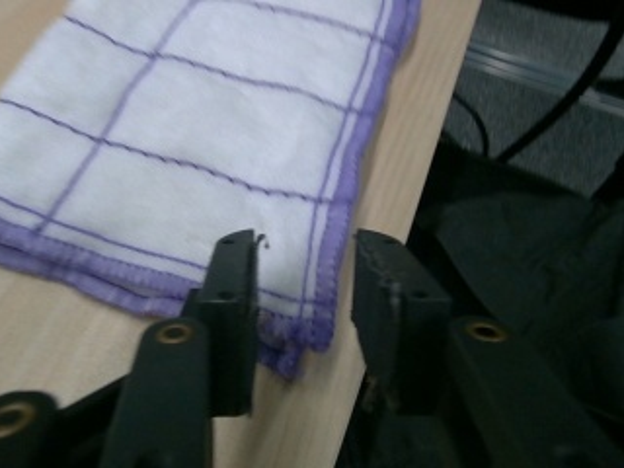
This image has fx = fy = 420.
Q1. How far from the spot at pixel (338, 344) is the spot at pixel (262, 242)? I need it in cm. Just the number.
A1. 4.0

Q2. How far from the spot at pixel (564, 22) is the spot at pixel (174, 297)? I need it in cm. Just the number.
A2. 141.4

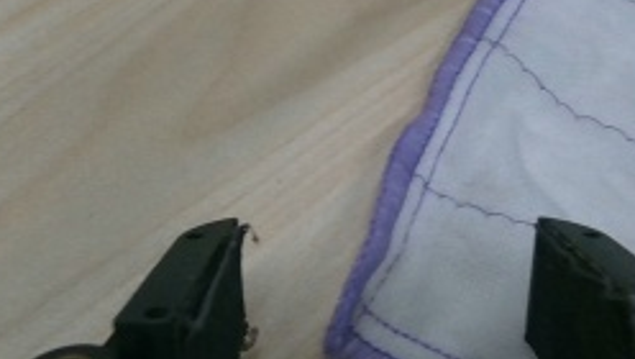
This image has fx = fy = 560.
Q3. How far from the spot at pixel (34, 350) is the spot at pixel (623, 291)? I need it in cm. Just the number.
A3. 10.3

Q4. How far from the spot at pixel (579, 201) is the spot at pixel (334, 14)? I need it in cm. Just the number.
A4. 7.8

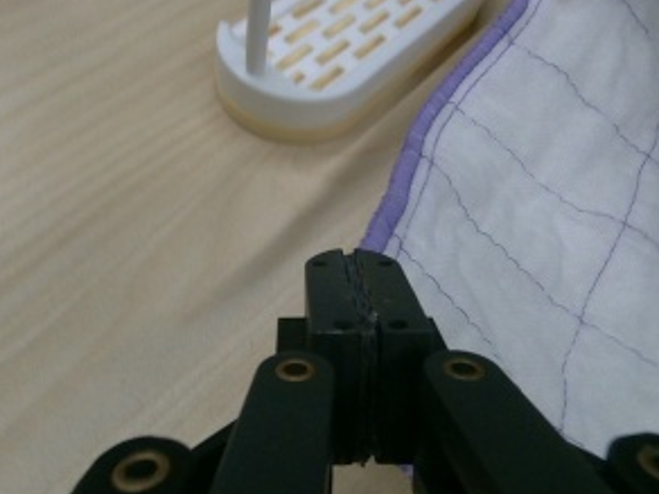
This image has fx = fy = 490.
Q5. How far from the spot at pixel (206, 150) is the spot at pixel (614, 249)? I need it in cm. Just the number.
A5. 16.6

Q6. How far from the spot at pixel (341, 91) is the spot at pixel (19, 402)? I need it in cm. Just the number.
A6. 15.0

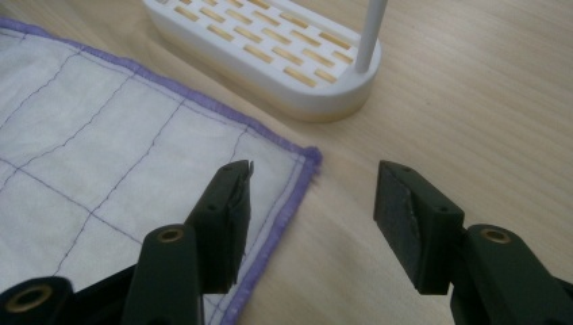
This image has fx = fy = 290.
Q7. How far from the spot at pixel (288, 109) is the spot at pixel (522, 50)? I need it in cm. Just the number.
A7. 15.7

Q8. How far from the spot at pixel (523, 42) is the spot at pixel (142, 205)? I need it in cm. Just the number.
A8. 25.3

